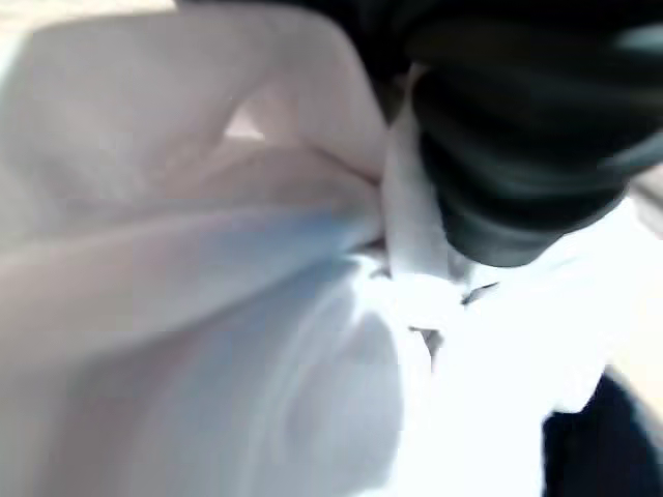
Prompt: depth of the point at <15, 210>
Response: 4.2 inches

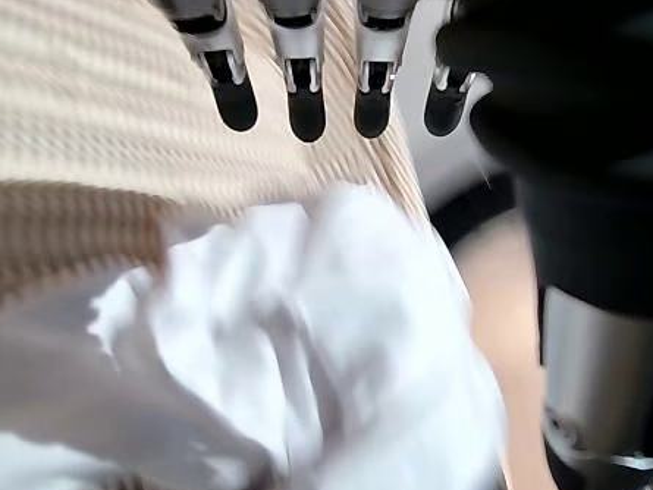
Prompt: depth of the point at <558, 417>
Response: 3.1 inches

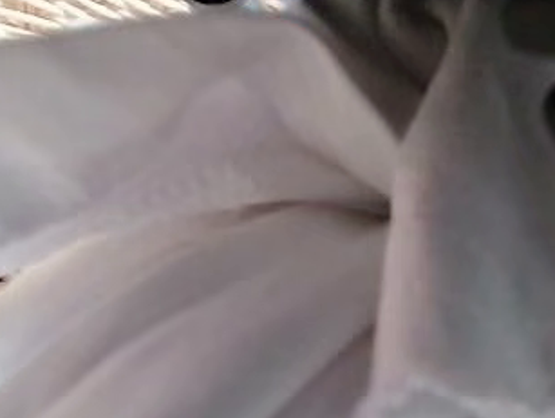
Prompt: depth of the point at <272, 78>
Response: 4.0 inches

